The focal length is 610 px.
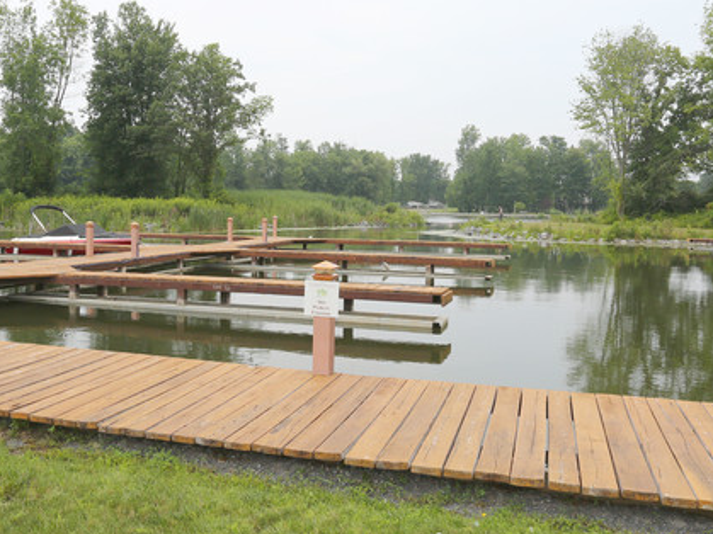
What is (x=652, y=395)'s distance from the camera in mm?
5700

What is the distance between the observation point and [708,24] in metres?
34.1

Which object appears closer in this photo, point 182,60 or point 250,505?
point 250,505

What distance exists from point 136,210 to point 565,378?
2514cm

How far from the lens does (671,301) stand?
1134 cm

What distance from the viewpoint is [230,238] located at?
60.1 ft

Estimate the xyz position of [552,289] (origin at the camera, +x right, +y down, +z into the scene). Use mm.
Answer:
(4010, 477, 12874)

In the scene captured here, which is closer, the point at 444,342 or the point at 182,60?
the point at 444,342

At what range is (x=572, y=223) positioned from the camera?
35256 mm

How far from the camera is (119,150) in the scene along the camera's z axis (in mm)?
38883

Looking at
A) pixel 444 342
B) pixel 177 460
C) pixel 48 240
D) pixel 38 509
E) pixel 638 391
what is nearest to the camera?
pixel 38 509

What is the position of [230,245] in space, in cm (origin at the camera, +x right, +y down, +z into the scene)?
(-344, -58, 1634)

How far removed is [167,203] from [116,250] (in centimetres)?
1503

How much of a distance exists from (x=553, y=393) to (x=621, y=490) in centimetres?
149

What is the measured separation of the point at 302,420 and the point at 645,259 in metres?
19.5

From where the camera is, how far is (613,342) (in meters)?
7.93

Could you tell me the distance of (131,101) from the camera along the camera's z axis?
128 ft

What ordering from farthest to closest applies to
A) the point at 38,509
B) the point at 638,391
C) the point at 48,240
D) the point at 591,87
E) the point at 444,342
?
the point at 591,87 → the point at 48,240 → the point at 444,342 → the point at 638,391 → the point at 38,509

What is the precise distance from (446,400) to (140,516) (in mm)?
2154

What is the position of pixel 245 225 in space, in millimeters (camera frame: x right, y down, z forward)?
(-5507, -2057, 29806)

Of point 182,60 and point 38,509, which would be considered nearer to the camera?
point 38,509

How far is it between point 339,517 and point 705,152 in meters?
41.3

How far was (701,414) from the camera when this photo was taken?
4.03 meters
